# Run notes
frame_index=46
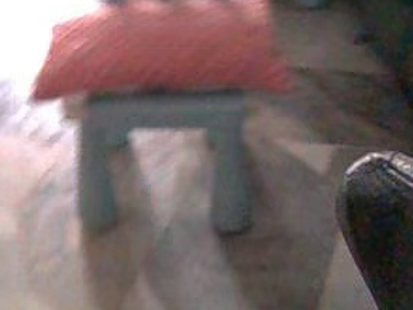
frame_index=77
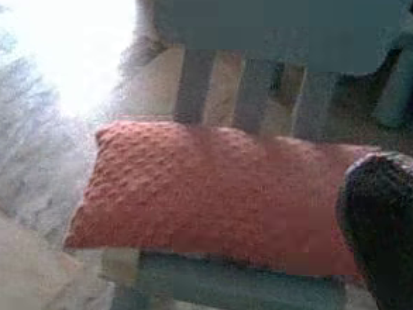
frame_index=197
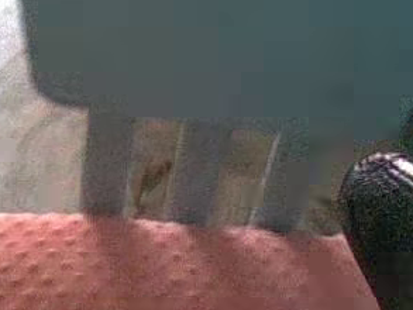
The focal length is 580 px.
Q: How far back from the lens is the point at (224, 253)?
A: 56.5 centimetres.
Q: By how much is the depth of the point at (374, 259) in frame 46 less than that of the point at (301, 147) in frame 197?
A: 46.9 centimetres.
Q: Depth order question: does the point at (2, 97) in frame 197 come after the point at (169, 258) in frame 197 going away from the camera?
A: Yes.
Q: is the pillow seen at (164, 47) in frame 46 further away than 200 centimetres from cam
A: No.
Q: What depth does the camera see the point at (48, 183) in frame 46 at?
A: 126.4 centimetres.
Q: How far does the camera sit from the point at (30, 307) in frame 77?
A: 102.1 centimetres.
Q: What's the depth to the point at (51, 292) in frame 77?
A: 105.6 centimetres.
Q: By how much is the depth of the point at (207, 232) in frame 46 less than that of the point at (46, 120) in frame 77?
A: 30.0 centimetres.
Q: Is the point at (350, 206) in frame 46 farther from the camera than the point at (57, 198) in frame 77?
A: No.
